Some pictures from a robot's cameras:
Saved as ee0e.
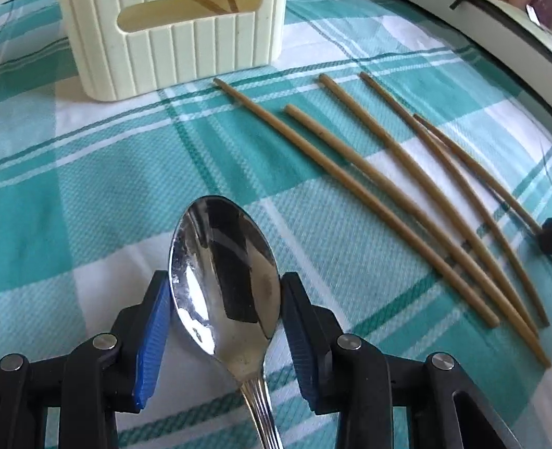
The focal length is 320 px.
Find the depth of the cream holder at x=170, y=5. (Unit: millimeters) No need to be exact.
around 154 mm
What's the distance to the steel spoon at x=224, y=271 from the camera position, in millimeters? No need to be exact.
around 110 mm
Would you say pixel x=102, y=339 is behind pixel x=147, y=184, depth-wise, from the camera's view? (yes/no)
no
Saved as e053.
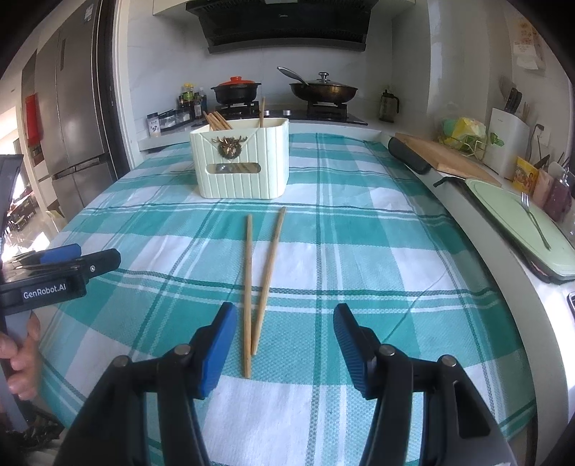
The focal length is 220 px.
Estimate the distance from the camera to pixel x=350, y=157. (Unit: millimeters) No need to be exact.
around 554 mm
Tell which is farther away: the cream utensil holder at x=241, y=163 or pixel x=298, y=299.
the cream utensil holder at x=241, y=163
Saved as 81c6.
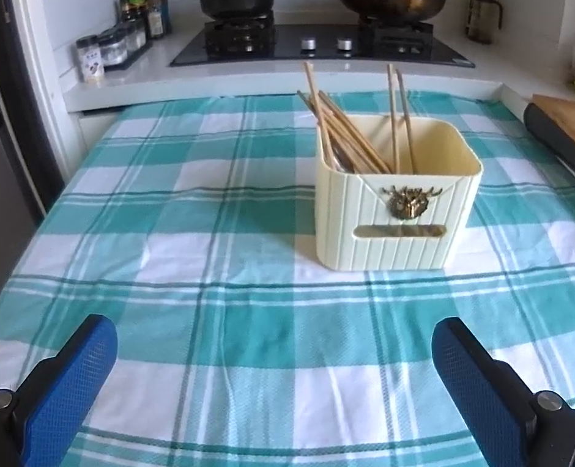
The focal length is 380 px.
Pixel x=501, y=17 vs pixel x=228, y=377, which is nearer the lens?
pixel x=228, y=377
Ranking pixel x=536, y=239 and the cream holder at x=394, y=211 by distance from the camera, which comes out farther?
pixel x=536, y=239
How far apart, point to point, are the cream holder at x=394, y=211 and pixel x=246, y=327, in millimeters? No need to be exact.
around 179 mm
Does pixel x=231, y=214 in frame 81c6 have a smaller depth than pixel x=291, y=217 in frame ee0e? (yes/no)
no
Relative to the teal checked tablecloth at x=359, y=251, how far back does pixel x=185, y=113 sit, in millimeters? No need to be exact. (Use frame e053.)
around 688 mm
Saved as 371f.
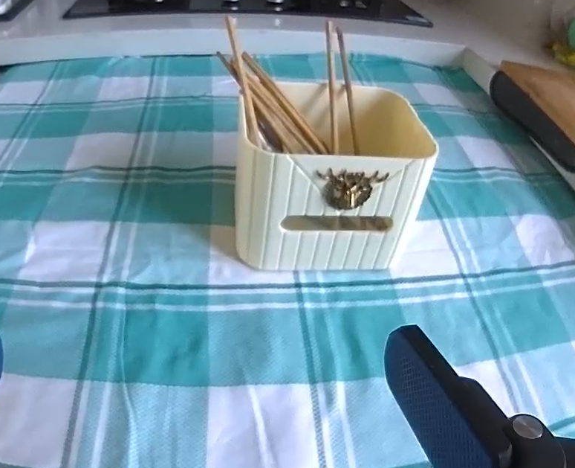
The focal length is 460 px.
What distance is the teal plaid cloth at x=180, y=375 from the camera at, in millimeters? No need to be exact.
around 326 mm
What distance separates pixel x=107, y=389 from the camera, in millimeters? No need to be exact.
around 304 mm
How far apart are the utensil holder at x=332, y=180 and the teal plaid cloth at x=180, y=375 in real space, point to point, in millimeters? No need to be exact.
around 184 mm
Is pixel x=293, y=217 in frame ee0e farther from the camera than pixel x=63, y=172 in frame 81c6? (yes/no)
no
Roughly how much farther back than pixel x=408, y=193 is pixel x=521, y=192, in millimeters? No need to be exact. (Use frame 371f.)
around 180 mm
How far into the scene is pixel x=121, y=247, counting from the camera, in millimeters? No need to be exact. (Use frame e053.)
around 281 mm
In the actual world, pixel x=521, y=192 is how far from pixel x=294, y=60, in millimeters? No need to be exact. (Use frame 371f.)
around 435 mm
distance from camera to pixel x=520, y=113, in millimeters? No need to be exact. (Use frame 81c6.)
around 670 mm
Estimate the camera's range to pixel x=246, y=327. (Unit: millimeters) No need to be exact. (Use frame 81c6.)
around 354 mm
